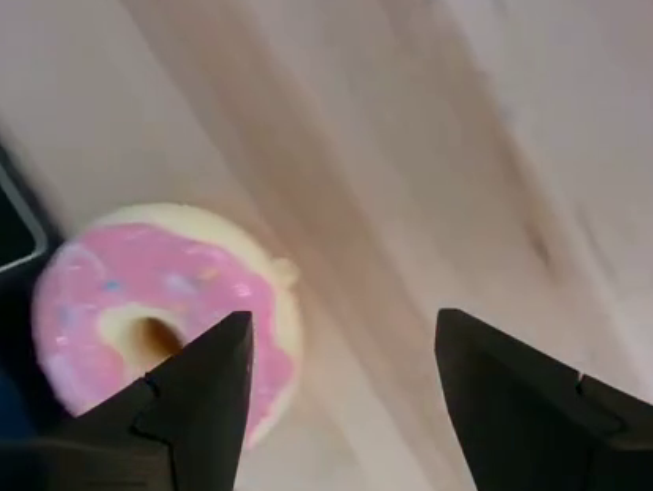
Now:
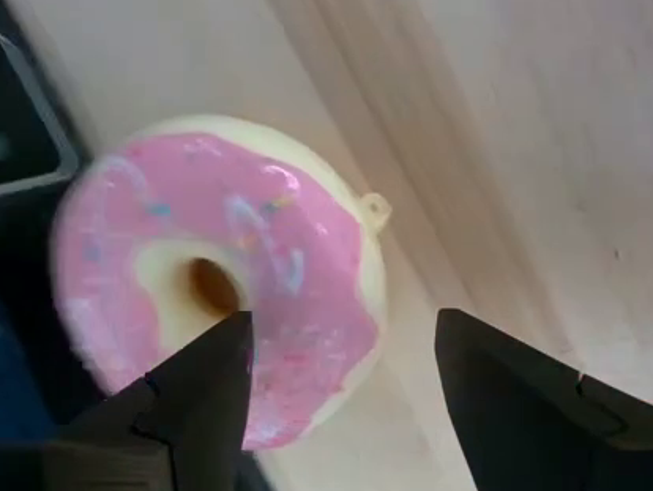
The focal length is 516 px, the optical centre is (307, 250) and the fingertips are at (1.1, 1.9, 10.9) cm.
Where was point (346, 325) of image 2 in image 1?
[267, 366]
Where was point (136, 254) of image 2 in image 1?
[99, 318]
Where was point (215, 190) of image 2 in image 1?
[156, 267]
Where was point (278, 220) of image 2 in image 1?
[206, 287]
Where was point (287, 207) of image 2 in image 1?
[213, 277]
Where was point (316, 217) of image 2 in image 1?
[236, 283]
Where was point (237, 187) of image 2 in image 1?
[173, 263]
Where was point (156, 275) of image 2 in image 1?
[116, 332]
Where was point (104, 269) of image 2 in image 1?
[75, 331]
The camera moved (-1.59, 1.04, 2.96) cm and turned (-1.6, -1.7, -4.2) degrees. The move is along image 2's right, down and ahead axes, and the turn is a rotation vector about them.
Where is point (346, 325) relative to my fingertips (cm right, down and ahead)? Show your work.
Match in image 1: (267, 366)
Lens distortion: small
Without the rotation = (267, 366) rotated by (1.6, 1.7, 4.2) degrees = (275, 348)
Parallax in x = 275 − 346 = -71 px
Pixels from centre = 275 − 307 = -32 px
Depth = (focal length × move right − pixels from centre × move ahead) ÷ parallax = (516 × (-1.59) − (-32) × 2.96) ÷ (-71) = (-820.44 − (-94.72)) ÷ (-71) = -725.72 ÷ (-71) = 10.2 cm
Right of the camera = (x − centre x) × depth ÷ focal length = (346 − 307) × 10.2 ÷ 516 = 0.8 cm
Down from the camera = (y − centre y) × depth ÷ focal length = (325 − 250) × 10.2 ÷ 516 = 1.5 cm
Offset = (right, down, depth) − fingertips = (0.8, 1.5, 10.2) − (1.1, 1.9, 10.9) = (-0.3, -0.4, -0.7) cm
Would the fingertips close on that exact spot? yes
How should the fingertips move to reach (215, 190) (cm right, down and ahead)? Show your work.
Match in image 1: (156, 267)
Lens distortion: small
Without the rotation = (156, 267) rotated by (1.6, 1.7, 4.2) degrees = (172, 242)
Parallax in y = 242 − 190 = 52 px
Pixels from centre = 242 − 250 = -8 px
Depth = (focal length × move down − pixels from centre × move ahead) ÷ parallax = (516 × 1.04 − (-8) × 2.96) ÷ 52 = (536.64 − (-23.68)) ÷ 52 = 560.32 ÷ 52 = 10.8 cm
Right of the camera = (x − centre x) × depth ÷ focal length = (215 − 307) × 10.8 ÷ 516 = -1.9 cm
Down from the camera = (y − centre y) × depth ÷ focal length = (190 − 250) × 10.8 ÷ 516 = -1.3 cm
Offset = (right, down, depth) − fingertips = (-1.9, -1.3, 10.8) − (1.1, 1.9, 10.9) = (-3.0, -3.2, -0.1) cm
Would the fingertips close on that exact spot? no
